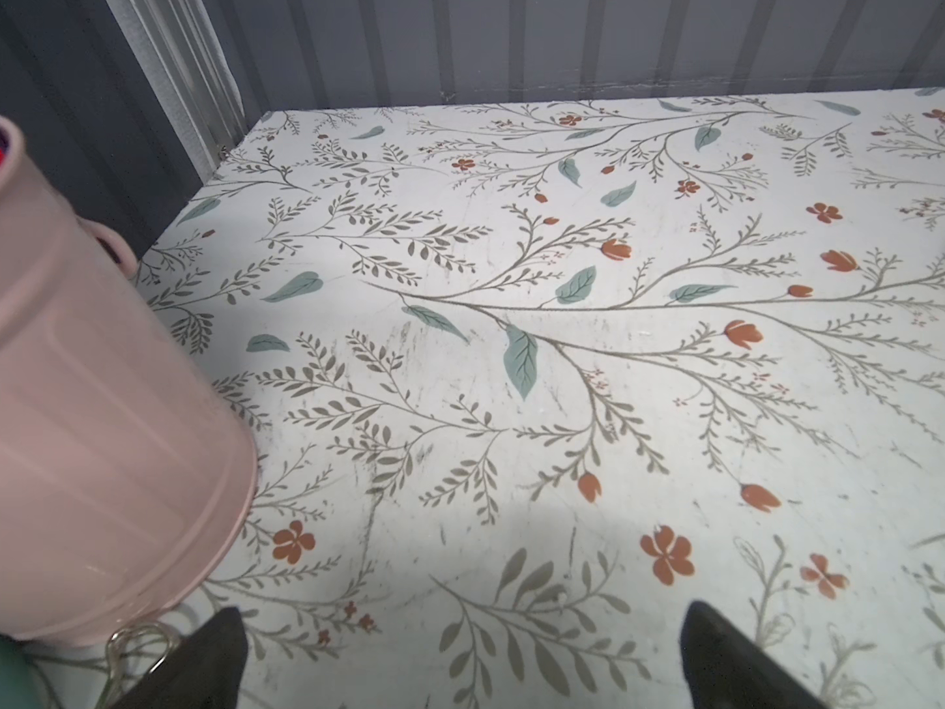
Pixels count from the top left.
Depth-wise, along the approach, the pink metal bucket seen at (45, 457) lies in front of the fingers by 1in.
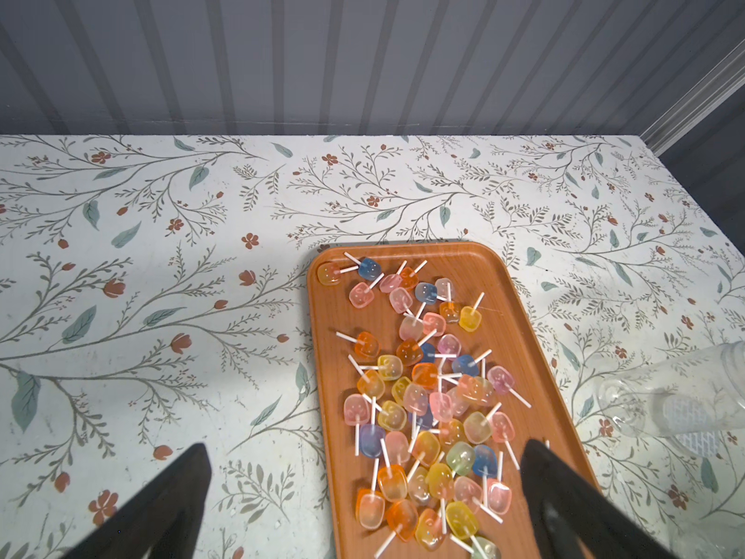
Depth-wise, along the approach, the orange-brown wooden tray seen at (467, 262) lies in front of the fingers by 10in.
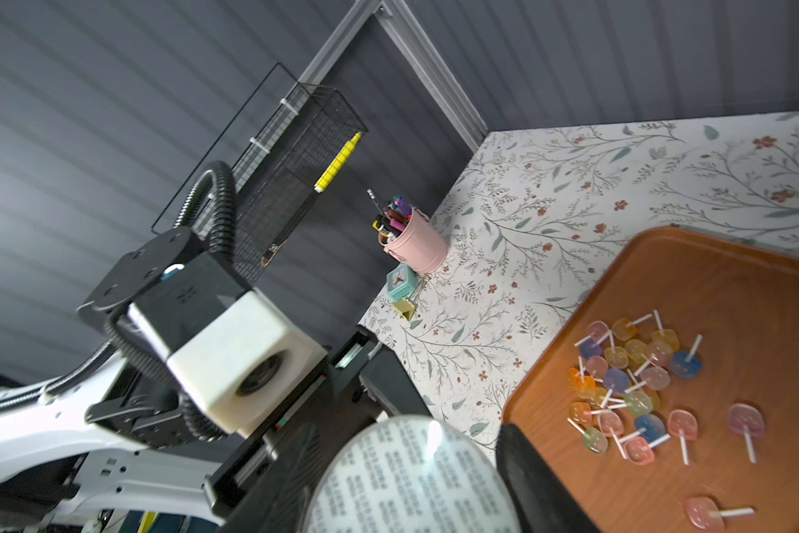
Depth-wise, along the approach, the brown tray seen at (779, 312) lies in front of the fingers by 7in.
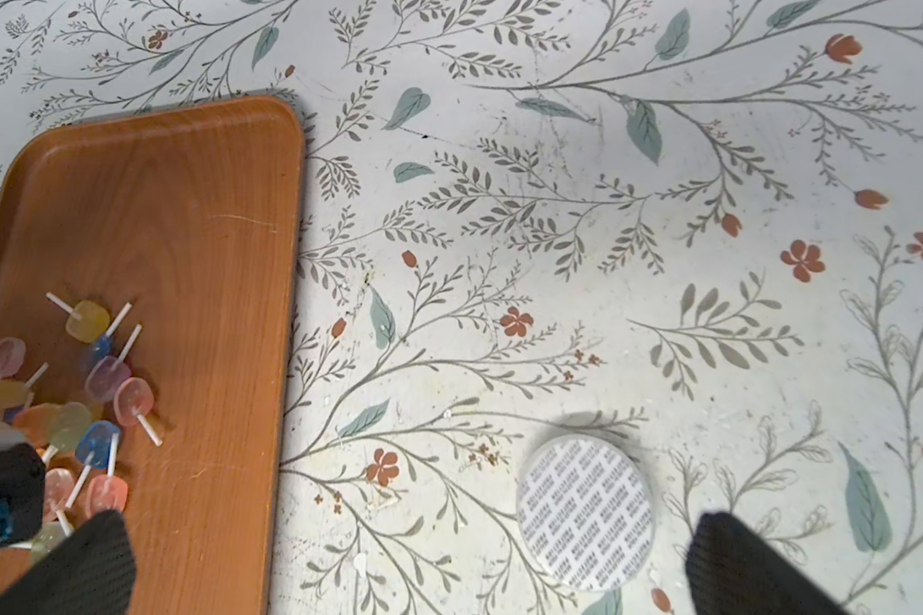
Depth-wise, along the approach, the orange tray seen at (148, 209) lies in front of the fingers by 10in.
